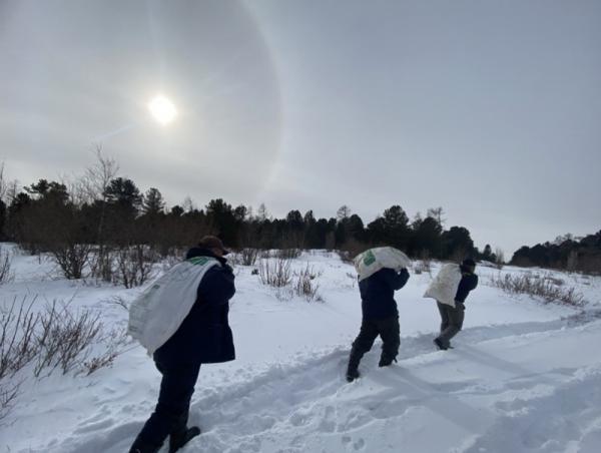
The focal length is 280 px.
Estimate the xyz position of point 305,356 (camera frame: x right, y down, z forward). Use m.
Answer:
(0.06, 1.82, 3.99)

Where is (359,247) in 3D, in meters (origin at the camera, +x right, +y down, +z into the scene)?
(4.78, 1.68, 23.20)

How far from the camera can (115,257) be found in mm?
7570

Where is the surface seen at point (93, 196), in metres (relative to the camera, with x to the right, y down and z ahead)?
(-6.08, -0.87, 8.35)

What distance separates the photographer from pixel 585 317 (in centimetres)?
773

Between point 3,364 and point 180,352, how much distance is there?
2100 millimetres

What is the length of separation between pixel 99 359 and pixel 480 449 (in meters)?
3.84

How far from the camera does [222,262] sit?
92.7 inches

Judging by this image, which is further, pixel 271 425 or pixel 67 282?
pixel 67 282

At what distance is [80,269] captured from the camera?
7449mm

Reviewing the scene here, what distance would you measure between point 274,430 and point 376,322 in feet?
5.39

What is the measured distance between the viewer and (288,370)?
3.56m

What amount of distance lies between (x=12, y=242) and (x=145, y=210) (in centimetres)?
1078

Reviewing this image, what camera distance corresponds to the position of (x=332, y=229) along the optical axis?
44.8m

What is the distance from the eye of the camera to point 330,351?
166 inches

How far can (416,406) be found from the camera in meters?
2.50

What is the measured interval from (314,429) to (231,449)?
0.66 meters

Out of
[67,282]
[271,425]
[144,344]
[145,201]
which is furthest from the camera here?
[145,201]

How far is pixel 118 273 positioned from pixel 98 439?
588 cm

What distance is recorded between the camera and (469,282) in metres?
4.75

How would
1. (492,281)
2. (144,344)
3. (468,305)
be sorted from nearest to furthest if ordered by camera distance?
1. (144,344)
2. (468,305)
3. (492,281)

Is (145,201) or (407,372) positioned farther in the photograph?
(145,201)

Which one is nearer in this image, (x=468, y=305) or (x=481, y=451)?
(x=481, y=451)
